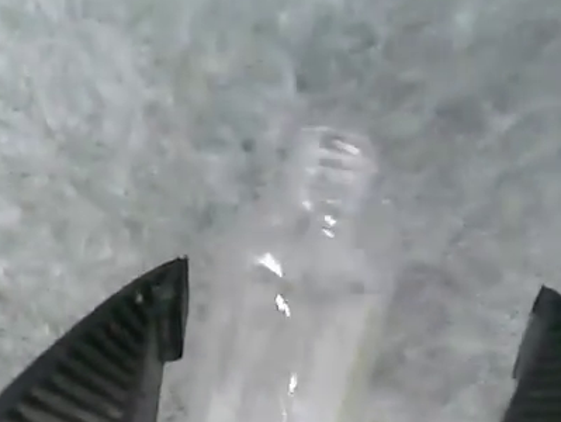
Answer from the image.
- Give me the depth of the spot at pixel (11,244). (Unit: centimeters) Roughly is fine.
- Estimated at 17 cm.
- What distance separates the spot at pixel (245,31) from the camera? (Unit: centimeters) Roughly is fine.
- Approximately 15 cm.
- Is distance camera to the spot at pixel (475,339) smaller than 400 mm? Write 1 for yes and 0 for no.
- 1
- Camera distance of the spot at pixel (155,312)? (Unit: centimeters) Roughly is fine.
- It's 12 cm away.
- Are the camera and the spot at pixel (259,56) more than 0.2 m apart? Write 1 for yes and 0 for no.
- 0
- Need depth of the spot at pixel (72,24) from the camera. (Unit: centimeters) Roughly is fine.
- Approximately 15 cm.
